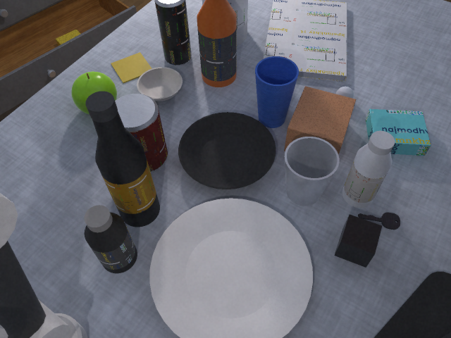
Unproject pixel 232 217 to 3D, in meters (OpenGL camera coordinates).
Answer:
(0.010, -0.070, -0.611)

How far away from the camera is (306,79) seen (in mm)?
788

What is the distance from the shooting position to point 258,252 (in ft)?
1.924

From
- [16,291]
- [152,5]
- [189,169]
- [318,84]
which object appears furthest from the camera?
[152,5]

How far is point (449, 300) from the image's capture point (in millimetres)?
538

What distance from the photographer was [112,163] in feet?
1.624

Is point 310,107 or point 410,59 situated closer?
point 310,107

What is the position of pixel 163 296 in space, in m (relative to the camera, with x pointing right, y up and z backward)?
(-0.080, -0.165, -0.542)

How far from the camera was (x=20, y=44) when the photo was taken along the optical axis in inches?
65.87

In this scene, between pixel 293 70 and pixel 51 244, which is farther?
pixel 293 70

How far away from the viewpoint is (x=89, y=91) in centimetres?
69.2

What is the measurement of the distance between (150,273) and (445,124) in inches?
21.48

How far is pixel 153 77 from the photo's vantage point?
2.570 ft

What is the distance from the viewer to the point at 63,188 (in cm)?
65.9

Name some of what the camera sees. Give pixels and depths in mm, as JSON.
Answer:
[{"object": "plate", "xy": [227, 151], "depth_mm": 690}, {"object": "tile", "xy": [131, 67], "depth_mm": 813}]

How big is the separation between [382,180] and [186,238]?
283 mm

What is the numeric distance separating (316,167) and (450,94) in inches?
12.84

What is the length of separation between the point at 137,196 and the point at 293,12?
555mm
